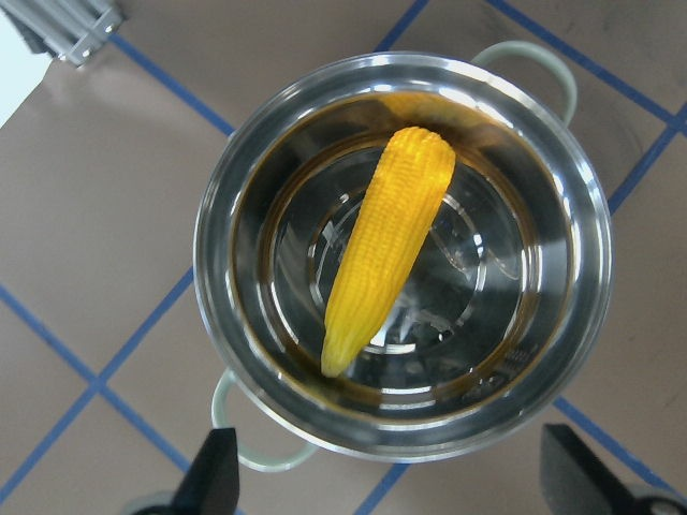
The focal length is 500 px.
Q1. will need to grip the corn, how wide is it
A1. 4.6 centimetres

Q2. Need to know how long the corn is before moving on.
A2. 17.8 centimetres

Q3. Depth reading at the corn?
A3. 32.1 centimetres

